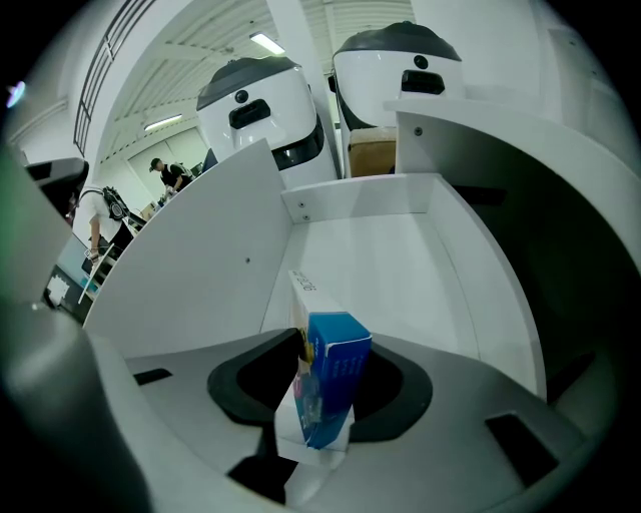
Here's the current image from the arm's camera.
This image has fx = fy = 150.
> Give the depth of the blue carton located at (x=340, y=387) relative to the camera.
2.6 in
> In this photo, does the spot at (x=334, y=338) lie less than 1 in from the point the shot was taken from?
no
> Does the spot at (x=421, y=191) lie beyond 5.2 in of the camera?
yes
